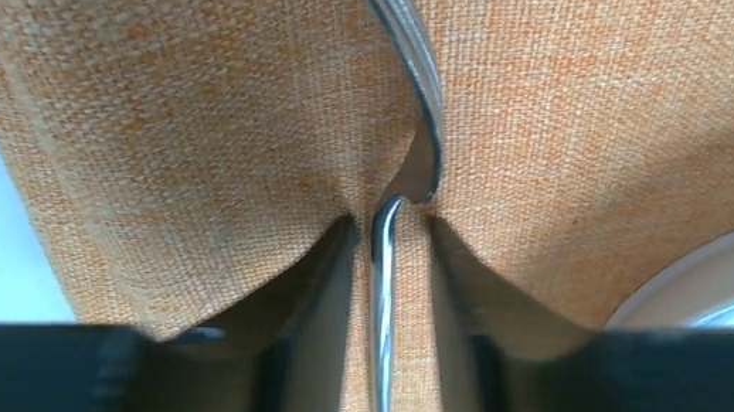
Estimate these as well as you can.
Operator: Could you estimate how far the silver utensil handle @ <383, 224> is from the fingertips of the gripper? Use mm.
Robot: 5 mm
